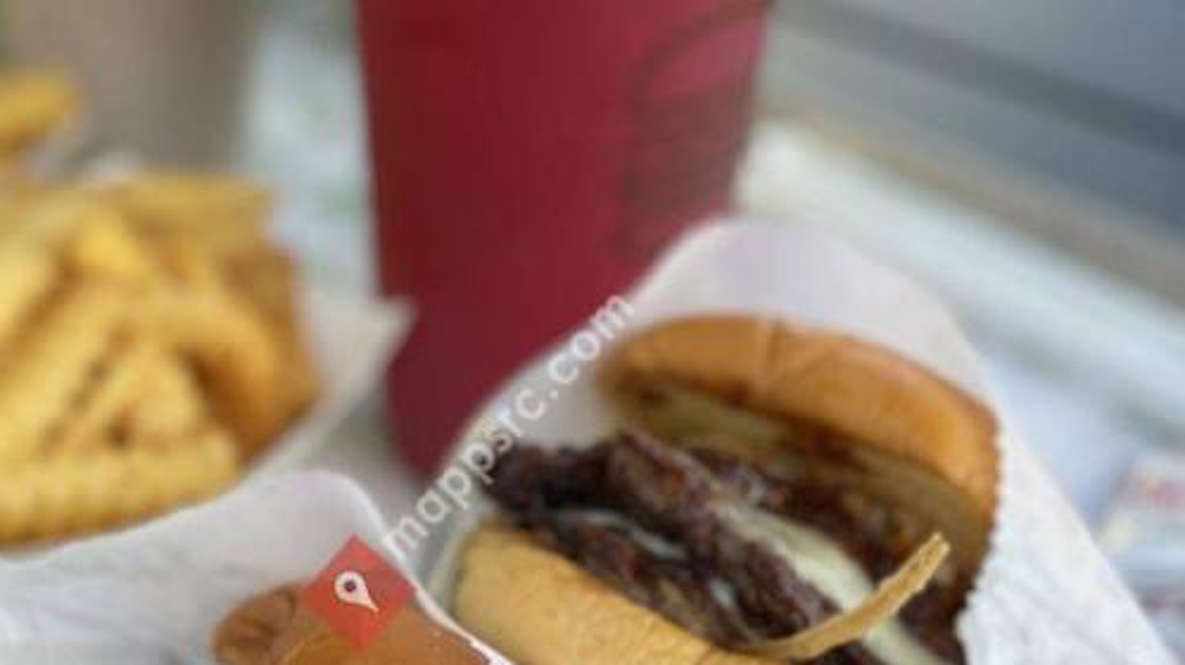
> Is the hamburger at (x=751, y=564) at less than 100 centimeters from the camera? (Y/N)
Y
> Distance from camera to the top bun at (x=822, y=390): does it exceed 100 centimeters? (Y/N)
N
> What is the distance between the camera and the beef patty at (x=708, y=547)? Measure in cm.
Close to 44.6 centimeters.
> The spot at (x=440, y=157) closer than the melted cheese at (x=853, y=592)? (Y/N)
N
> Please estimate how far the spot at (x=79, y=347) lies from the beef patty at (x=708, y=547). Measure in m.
Around 0.191 meters, point to point.
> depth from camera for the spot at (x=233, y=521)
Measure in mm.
The depth is 442 millimeters.
